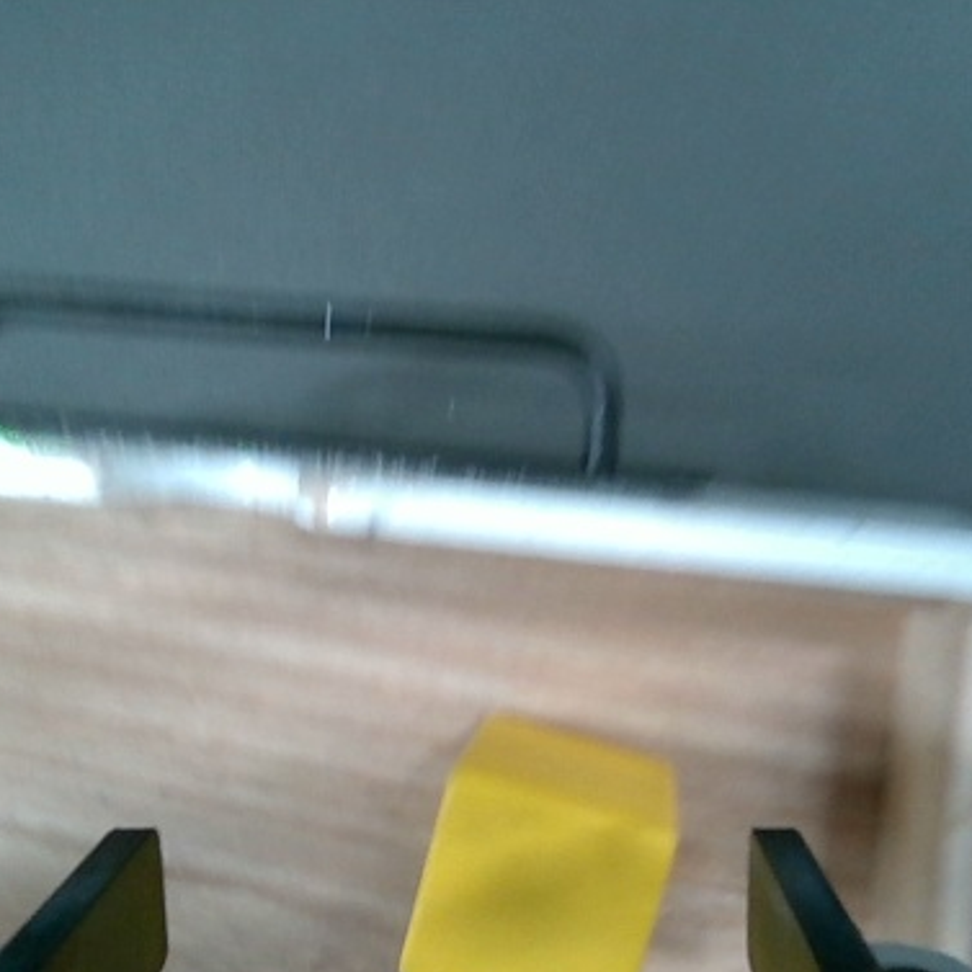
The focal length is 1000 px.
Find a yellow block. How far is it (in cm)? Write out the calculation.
Position in the image: (542, 883)
Opposite edges: (431, 841), (658, 909)
Span in pixels = √((658 − 431)² + (909 − 841)²) = 237 px
True span ≈ 4.8 cm
Depth = focal length × true span / span in pixels = 1000 × 4.8 / 237 = 20.3 cm
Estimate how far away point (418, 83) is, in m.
0.346
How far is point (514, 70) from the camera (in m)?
0.341
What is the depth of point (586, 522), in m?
0.179
